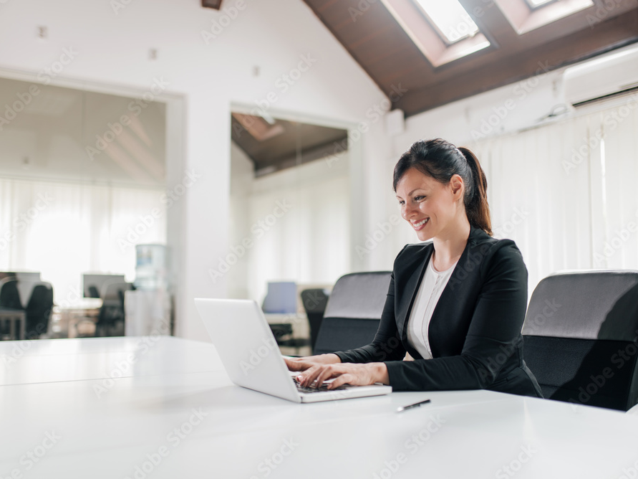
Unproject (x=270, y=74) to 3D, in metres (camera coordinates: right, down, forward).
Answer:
(-0.45, -1.52, 5.48)

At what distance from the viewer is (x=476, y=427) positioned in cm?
91

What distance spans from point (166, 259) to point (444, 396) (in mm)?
4037

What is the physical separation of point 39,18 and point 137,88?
2.78 feet

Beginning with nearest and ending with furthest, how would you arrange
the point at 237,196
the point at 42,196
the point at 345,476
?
the point at 345,476 → the point at 42,196 → the point at 237,196

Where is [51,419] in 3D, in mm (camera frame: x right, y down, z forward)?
(-442, 298, 976)

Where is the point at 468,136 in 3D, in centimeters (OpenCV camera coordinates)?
(135, -92, 534)

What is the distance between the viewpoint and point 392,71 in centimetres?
588

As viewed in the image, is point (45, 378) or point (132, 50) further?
point (132, 50)

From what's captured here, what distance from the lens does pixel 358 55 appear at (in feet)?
19.6

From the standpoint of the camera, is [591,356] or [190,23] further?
[190,23]

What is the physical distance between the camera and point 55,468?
707 millimetres

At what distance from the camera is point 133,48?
4.84m

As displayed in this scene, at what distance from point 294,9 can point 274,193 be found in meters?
1.79

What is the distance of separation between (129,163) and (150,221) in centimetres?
49

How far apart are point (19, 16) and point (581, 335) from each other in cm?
448

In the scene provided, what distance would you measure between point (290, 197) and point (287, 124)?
2.29 ft

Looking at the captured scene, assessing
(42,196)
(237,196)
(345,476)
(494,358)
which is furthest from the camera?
(237,196)

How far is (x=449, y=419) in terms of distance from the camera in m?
0.97

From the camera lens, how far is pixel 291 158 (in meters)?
5.77

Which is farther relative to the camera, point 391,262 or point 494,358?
point 391,262

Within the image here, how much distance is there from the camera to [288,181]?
18.9 feet

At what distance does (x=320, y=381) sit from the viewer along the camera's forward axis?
1204 mm
